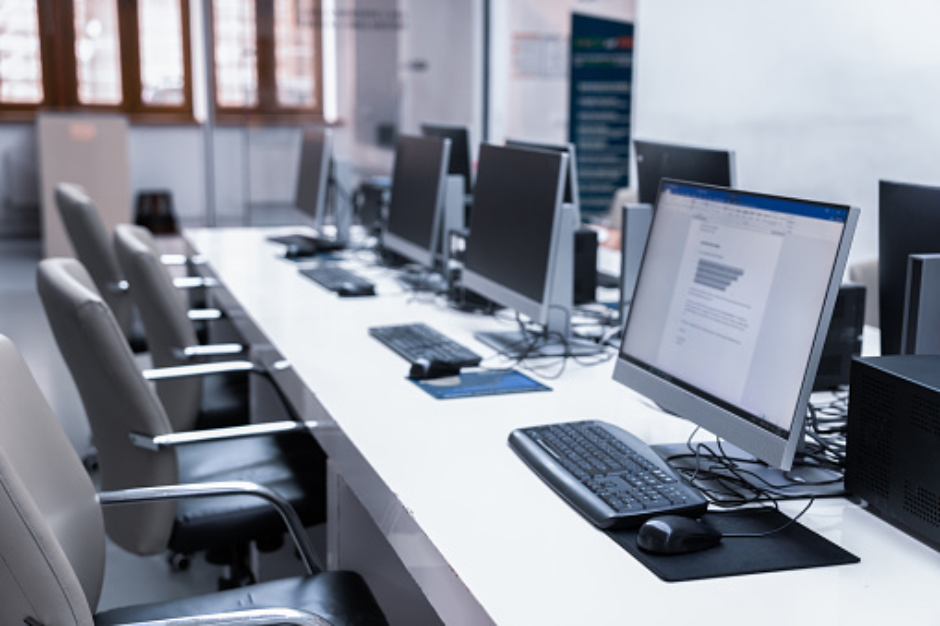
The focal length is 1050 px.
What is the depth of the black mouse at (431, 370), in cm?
225.2
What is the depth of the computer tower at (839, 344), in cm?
212.3
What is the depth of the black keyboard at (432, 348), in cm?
257.0
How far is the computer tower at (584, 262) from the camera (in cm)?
288.5
